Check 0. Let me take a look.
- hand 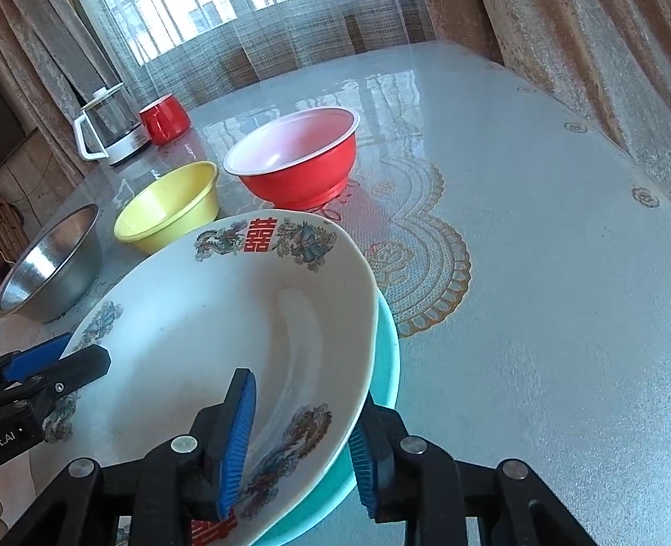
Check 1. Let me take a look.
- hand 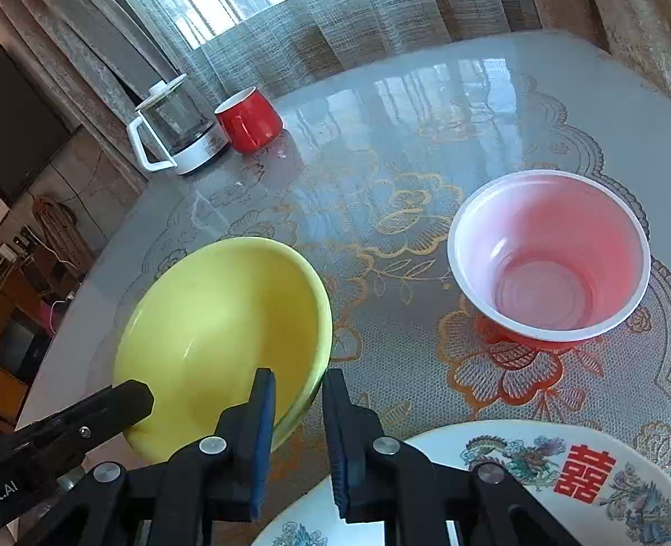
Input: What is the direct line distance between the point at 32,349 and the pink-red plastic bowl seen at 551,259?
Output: 338.9 centimetres.
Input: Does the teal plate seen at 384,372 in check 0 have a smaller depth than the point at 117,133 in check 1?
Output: Yep.
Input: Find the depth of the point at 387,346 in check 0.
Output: 15.3 centimetres.
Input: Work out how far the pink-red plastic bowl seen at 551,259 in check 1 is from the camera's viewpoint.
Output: 19.8 centimetres.
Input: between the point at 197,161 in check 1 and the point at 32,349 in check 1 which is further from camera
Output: The point at 32,349 in check 1.
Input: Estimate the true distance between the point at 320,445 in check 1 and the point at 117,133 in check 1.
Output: 125.2 centimetres.
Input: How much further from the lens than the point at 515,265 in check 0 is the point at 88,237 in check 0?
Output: 9.4 centimetres.
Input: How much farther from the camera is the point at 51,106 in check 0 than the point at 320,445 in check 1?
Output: 66.9 centimetres.
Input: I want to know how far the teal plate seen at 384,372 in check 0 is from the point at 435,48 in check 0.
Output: 69.7 centimetres.
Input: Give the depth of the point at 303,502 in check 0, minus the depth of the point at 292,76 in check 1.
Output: -76.2 centimetres.
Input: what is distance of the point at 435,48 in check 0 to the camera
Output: 58.7 centimetres.
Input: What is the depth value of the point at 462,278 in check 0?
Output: 18.6 centimetres.
